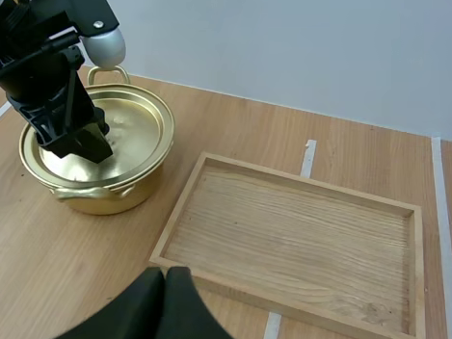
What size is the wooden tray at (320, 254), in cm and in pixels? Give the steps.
Real span ~ 26.0 cm
Edges: (176, 204), (423, 284)
Span in the image = sqrt((423 - 176)**2 + (284 - 204)**2) = 260 px
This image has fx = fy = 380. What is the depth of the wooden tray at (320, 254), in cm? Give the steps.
Depth = focal length * real span / span in the image = 380 * 26.0 / 260 = 38.0 cm
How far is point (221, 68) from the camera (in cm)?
54.5
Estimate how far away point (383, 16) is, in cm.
42.2
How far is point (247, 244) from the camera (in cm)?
40.2
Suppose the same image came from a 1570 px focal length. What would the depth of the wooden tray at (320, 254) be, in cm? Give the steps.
Depth = focal length * real span / span in the image = 1570 * 26.0 / 260 = 157.0 cm
